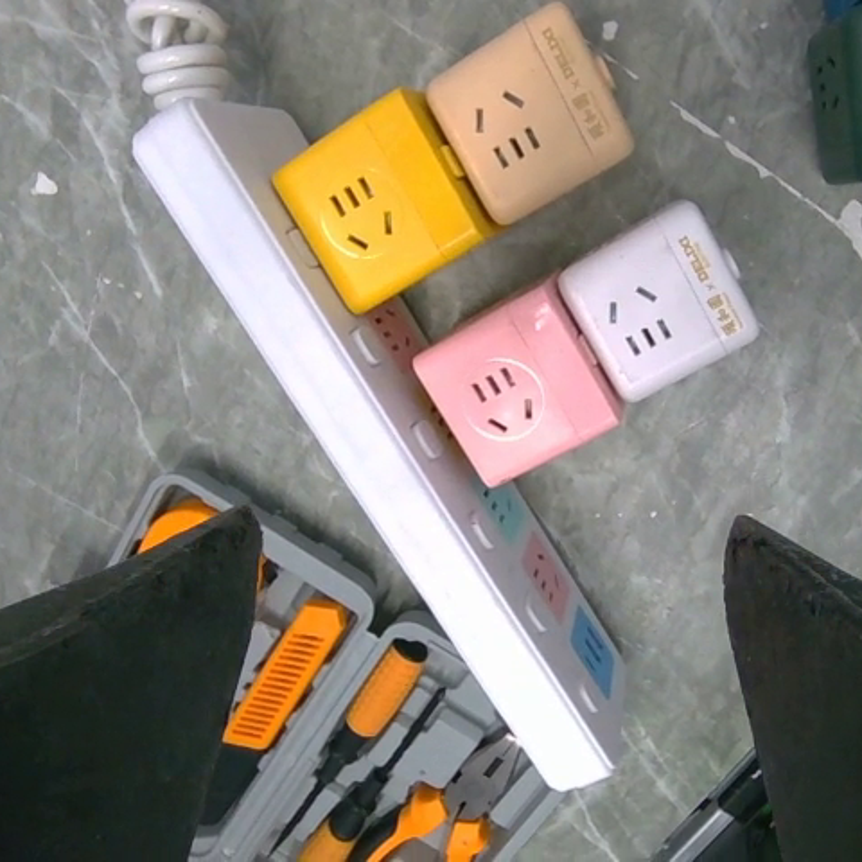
In the frame, is the yellow cube plug at (376, 189) right or left of the jaws?

Left.

can you tell me if the pink cube at (523, 395) is down or up from the yellow cube plug at (376, 189) in the picture?

Down.

If the pink cube at (523, 395) had to go to where the socket at (211, 144) is, what would the move be in the camera's left/right, up/down and forward/back directions? Answer in cm.

Left by 10.5 cm, then up by 8.3 cm, then back by 2.9 cm.

If the gripper moves 9 cm straight forward, do its fingertips undershoot the position level with the yellow cube plug at (376, 189)? Reply YES or NO.

YES.

